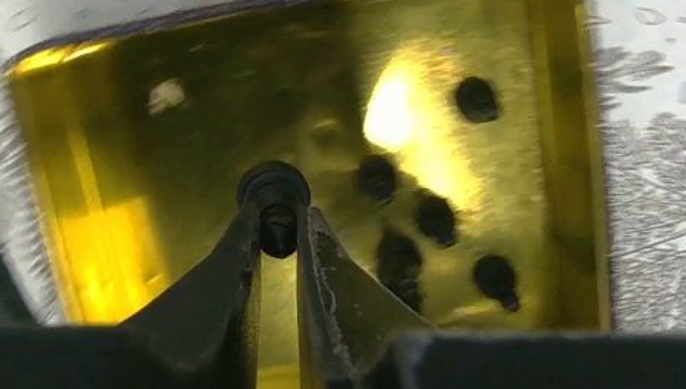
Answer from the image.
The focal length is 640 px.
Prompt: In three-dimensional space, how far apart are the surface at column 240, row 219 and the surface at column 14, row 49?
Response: Roughly 14.9 cm

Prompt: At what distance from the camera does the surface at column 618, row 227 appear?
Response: Roughly 25.6 cm

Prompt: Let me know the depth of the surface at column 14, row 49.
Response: Roughly 22.3 cm

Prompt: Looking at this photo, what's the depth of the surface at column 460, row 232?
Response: Roughly 24.8 cm

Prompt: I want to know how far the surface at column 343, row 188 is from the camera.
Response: Roughly 24.1 cm

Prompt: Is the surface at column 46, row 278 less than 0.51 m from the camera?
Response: Yes

